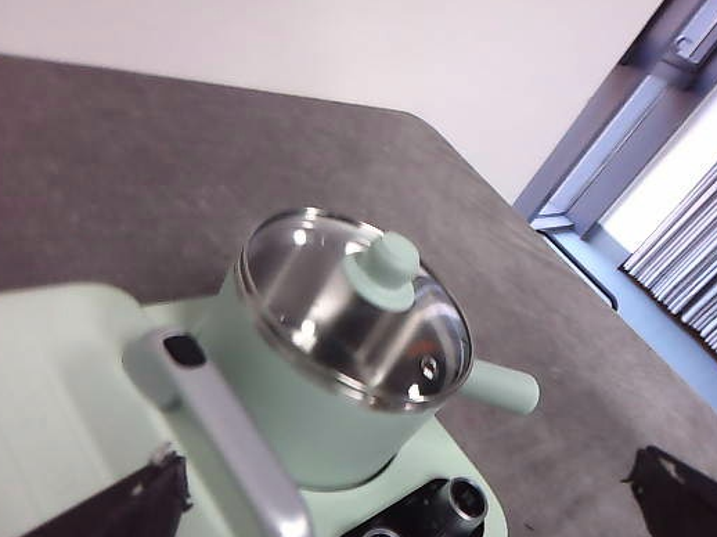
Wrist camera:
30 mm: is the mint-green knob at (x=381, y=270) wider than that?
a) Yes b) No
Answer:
a
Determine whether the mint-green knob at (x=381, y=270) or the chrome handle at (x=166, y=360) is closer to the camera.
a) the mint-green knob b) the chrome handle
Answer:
b
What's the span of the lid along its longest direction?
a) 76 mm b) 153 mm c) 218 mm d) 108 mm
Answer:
b
